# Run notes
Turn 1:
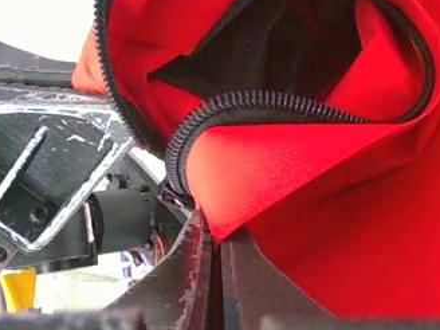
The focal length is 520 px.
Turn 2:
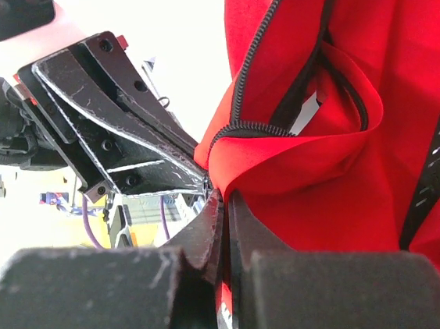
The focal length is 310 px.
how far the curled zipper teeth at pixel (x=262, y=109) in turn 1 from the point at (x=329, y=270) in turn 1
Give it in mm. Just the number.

55

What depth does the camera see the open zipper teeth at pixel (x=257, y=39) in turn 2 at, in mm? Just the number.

153

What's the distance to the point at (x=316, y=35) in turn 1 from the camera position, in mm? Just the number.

197

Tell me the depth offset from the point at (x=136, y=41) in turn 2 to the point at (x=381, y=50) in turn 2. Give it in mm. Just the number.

-503

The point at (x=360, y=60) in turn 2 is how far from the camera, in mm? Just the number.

200

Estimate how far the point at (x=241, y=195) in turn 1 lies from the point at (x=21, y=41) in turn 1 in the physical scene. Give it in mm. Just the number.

654

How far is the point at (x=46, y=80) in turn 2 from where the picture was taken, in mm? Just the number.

173

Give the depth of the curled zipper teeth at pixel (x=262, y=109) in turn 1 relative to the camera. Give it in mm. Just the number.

136

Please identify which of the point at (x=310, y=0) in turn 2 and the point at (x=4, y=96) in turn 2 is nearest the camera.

point at (x=310, y=0) in turn 2

